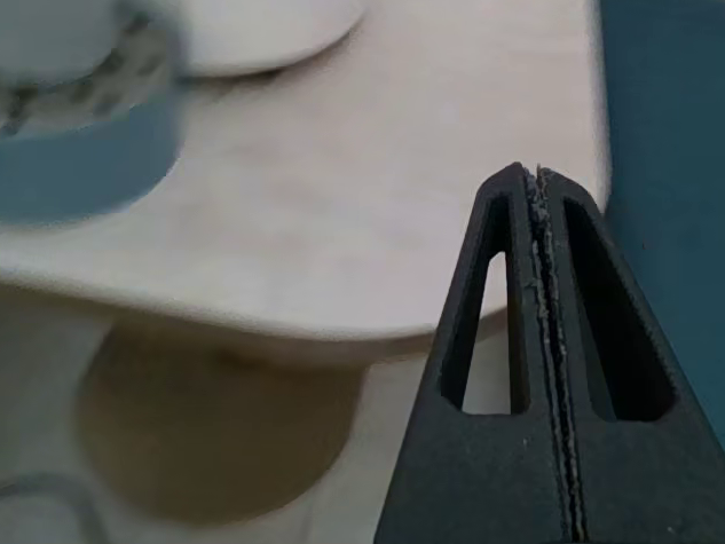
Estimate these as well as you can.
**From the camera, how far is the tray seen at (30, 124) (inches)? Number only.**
12.0

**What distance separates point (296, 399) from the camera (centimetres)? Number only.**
109.8

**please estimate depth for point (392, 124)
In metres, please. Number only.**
0.408

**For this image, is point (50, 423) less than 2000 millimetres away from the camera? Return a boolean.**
True

